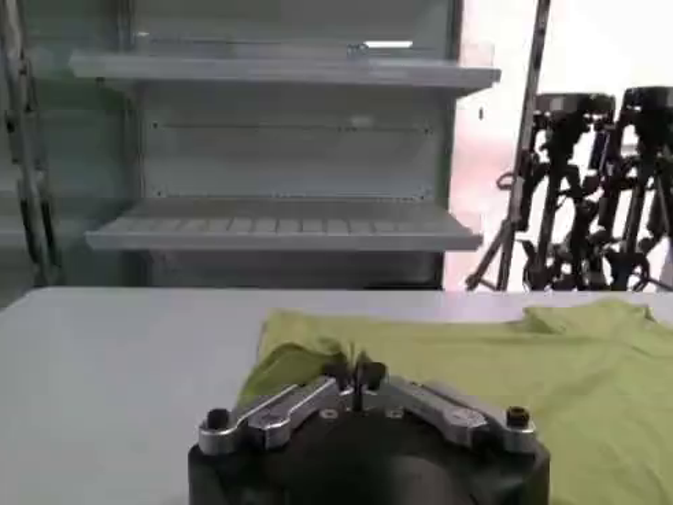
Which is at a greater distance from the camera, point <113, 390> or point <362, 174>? point <362, 174>
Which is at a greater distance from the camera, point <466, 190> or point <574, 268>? point <466, 190>
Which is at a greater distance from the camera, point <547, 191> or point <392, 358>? point <547, 191>
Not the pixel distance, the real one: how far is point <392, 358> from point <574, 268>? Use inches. Somewhere around 37.7 inches.
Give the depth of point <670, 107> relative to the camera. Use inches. About 46.3 inches from the camera.
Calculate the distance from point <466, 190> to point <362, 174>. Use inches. Just about 13.5 inches.
